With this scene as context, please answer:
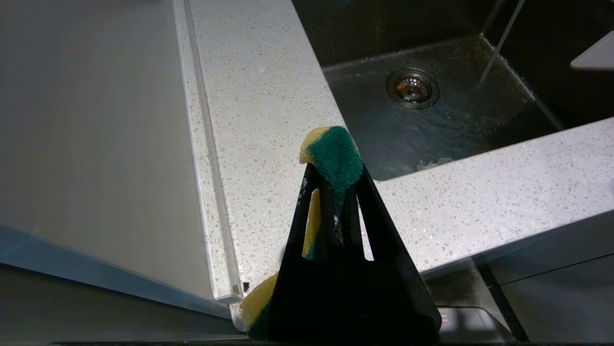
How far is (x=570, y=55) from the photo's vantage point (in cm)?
60.8

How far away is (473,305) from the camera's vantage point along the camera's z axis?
917 millimetres
